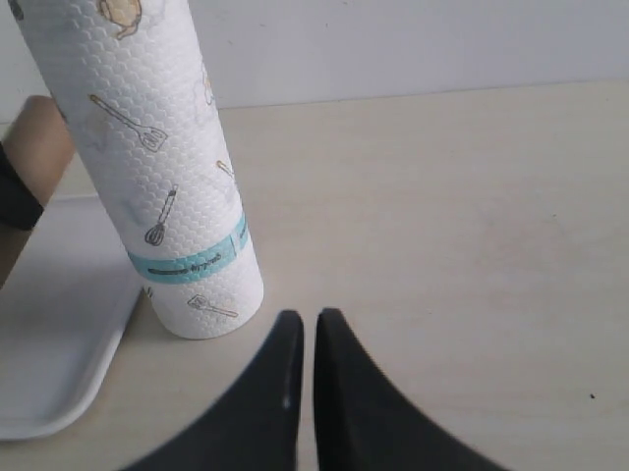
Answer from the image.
What depth does the camera see the point at x=185, y=357 at?
334 mm.
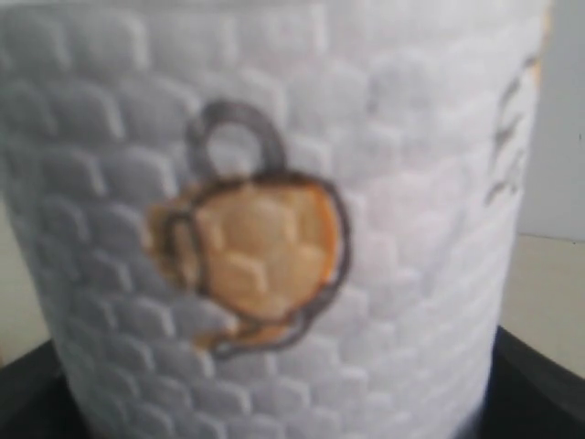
What depth does the camera see the point at x=516, y=390 at?
72 mm.
